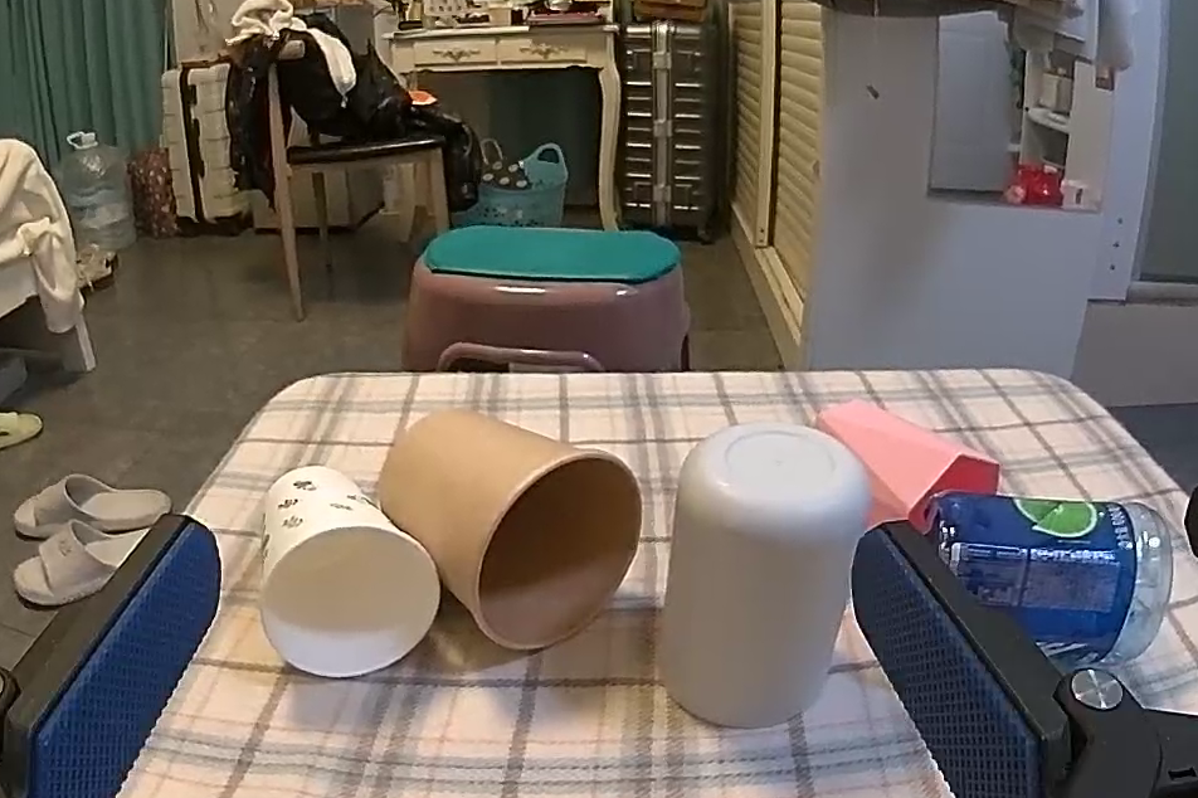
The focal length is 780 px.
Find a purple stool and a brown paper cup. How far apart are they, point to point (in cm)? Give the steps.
Purple stool: pixel (496, 297), depth ≈ 85.9 cm
Brown paper cup: pixel (531, 524), depth ≈ 35.4 cm
Offset in the image plane ≈ 11.8 cm
Depth offset = 85.9 − 35.4 = 50.5 cm
Total distance = √(offset in the image plane² + depth offset²) = √(11.8² + 50.5²) = 51.9 cm
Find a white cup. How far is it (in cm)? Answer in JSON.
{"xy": [349, 593], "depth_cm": 28.1}
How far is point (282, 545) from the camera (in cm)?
27.3
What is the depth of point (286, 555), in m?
0.265
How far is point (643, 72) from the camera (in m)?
2.324
